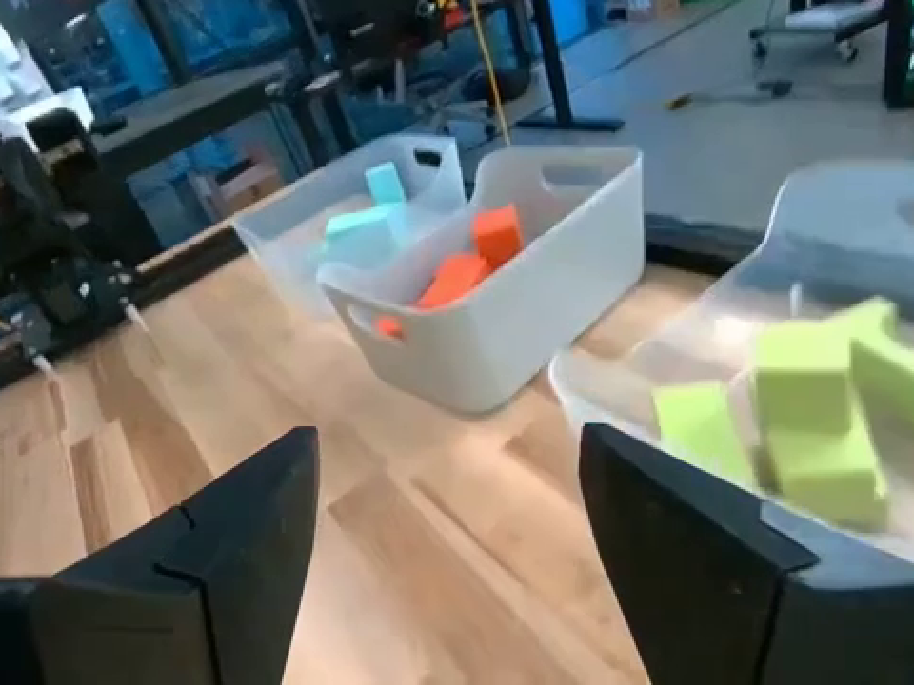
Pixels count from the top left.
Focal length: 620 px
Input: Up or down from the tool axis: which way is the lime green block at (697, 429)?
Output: down
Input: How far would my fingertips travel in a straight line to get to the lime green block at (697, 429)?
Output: 18.8 cm
